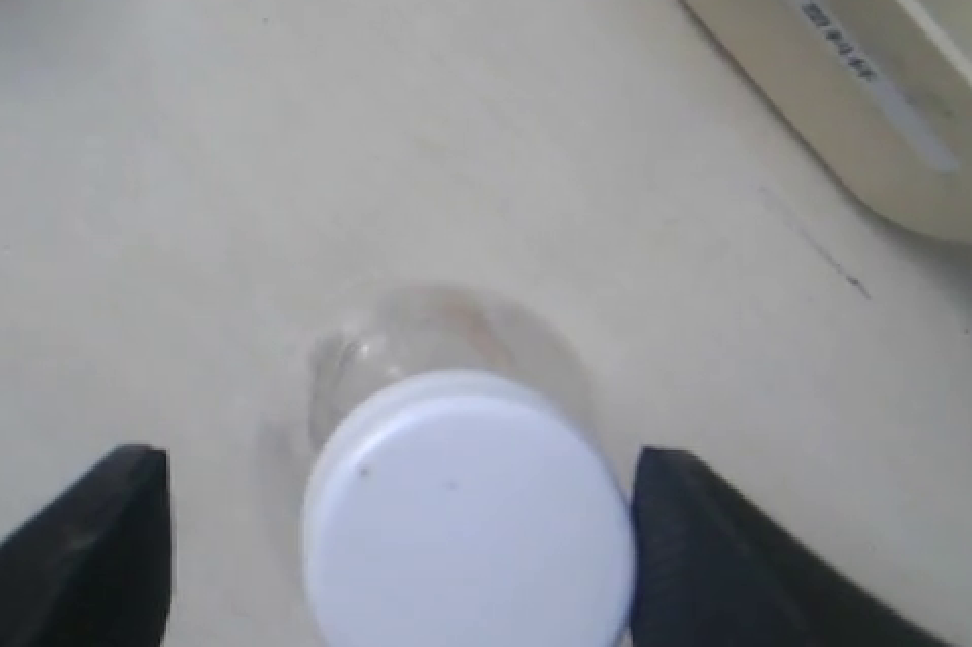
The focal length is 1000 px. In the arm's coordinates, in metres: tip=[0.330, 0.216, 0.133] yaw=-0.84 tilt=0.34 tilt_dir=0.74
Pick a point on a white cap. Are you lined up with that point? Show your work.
White cap: at (469, 574)
Where the gripper would land: (406, 517)
Error right in the image ≈ 0.007 m
Error up in the image ≈ -0.005 m
Image right, in the arm's axes = (cos(yaw), sin(yaw)) = (cos(-0.84), sin(-0.84)) = (0.667, -0.745)
Image up, in the arm's axes = (-sin(yaw), cos(yaw)) = (0.745, 0.667)
Move = error right × image right + error up × image up = 0.007 × (0.667, -0.745) + (-0.005) × (0.745, 0.667) = (0.001, -0.009) m
Goal = tip + move = (0.330, 0.216) + (0.001, -0.009) = (0.331, 0.207) m
Length of the move = √(0.001² + (-0.009)²) = 0.009 m
Lined up (within 0.02 m)? 0.009 < 0.02, so yes
